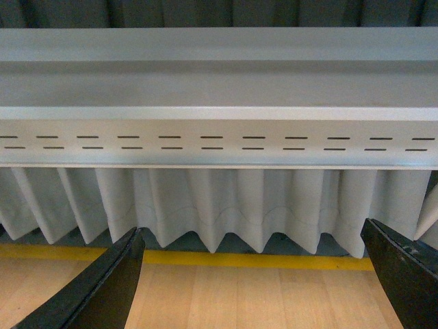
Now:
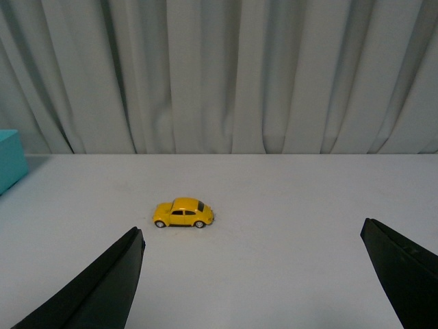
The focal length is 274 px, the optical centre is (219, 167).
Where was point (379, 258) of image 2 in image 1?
on the gripper
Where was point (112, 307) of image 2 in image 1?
on the gripper
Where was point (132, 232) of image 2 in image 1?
on the gripper
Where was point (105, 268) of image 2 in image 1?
on the gripper
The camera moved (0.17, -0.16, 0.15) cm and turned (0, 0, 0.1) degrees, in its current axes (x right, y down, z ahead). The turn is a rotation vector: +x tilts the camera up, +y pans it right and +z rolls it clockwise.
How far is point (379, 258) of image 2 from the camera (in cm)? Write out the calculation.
Same point in image 1: it moves with the camera, so can't triangulate
Estimated depth: about 9.1 cm
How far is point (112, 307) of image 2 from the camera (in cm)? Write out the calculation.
Same point in image 1: it moves with the camera, so can't triangulate
Estimated depth: about 7.8 cm
